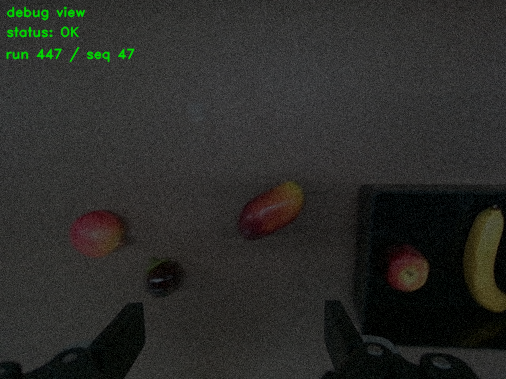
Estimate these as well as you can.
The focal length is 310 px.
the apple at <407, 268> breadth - 6.7 cm
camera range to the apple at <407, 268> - 47.0 cm
